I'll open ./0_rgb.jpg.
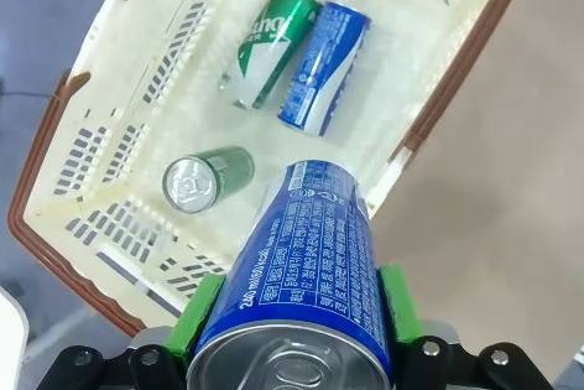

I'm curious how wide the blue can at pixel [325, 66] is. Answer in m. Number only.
0.047
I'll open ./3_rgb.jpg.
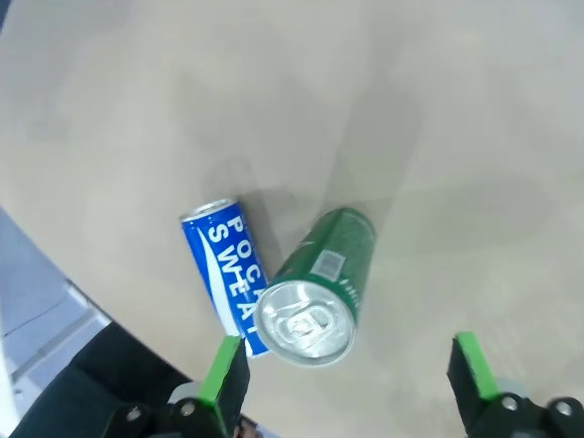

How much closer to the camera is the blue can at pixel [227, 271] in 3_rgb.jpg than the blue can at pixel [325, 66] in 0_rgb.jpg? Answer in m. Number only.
0.139
